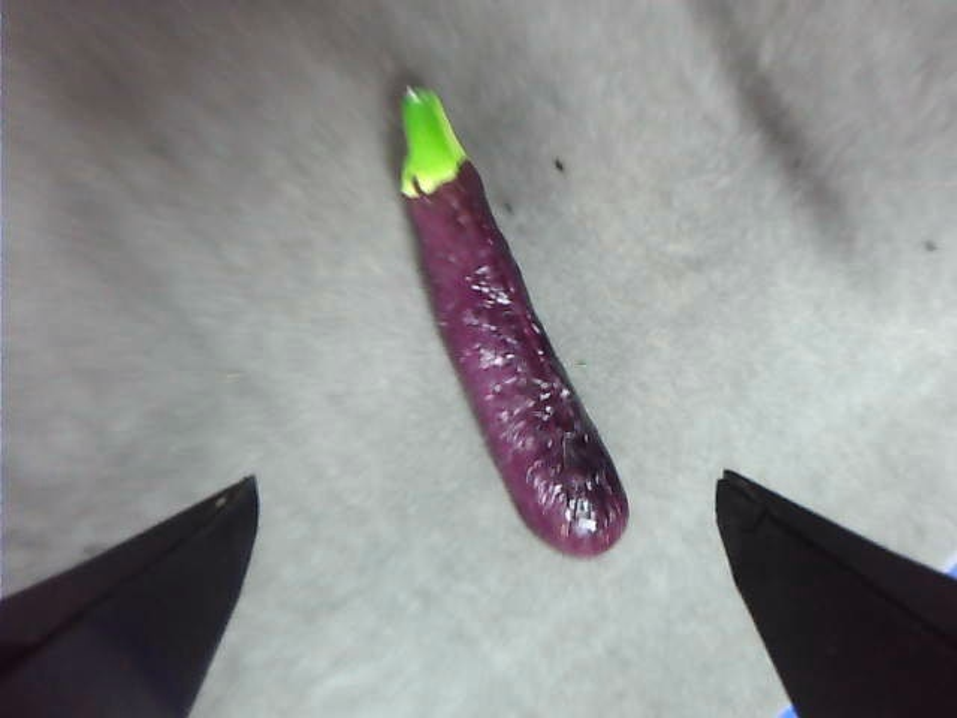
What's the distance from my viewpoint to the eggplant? Approx. 0.236 metres
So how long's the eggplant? Approx. 0.156 metres
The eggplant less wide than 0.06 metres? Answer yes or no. Yes
